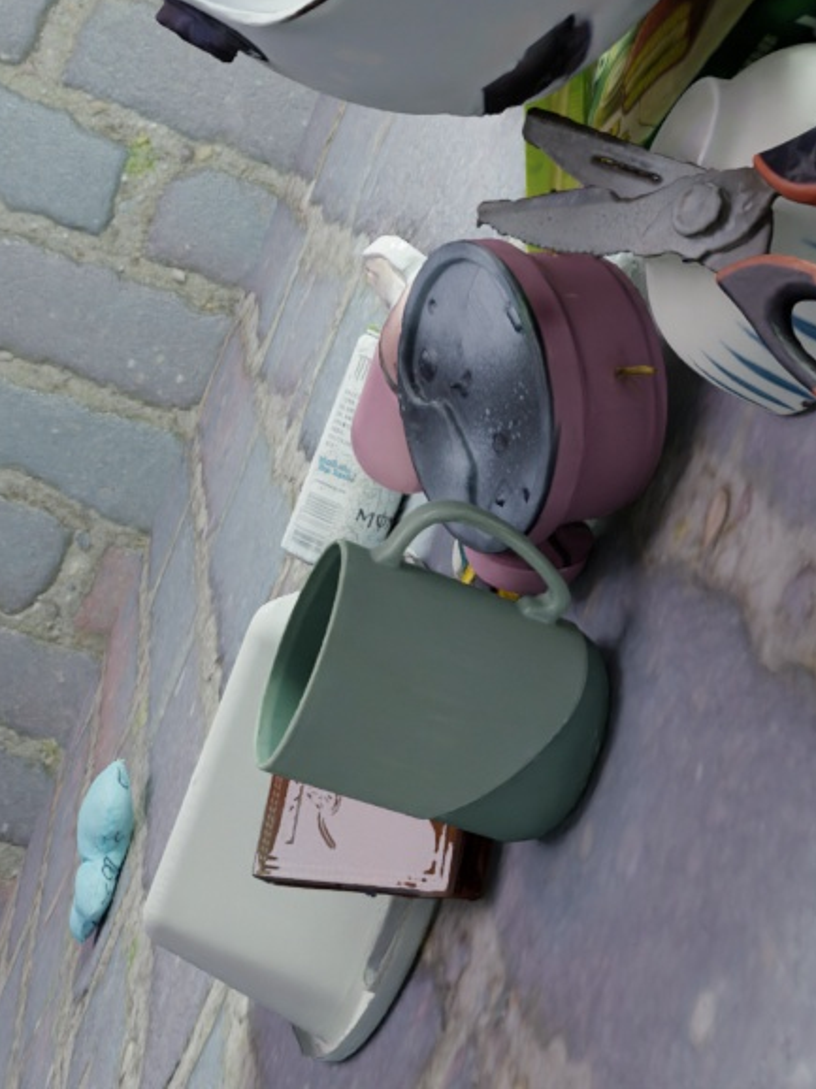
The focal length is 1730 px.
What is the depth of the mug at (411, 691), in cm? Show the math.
Endpoints: (283, 628), (608, 729)
Physical span ≈ 11.9 cm
Span in the image = √((608 − 283)² + (729 − 628)²) = 340 px
Distance from the camera = focal length × physical span / span in the image = 1730 × 11.9 / 340 = 60.5 cm
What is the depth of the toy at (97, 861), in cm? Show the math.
Endpoints: (110, 763), (96, 932)
Physical span ≈ 15.8 cm
Span in the image = √((110 − 96)² + (932 − 763)²) = 170 px
Distance from the camera = focal length × physical span / span in the image = 1730 × 15.8 / 170 = 160.8 cm
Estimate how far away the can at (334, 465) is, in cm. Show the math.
Endpoints: (375, 332), (290, 555)
Physical span ≈ 14.2 cm
Span in the image = √((375 − 290)² + (555 − 332)²) = 239 px
Distance from the camera = focal length × physical span / span in the image = 1730 × 14.2 / 239 = 102.8 cm
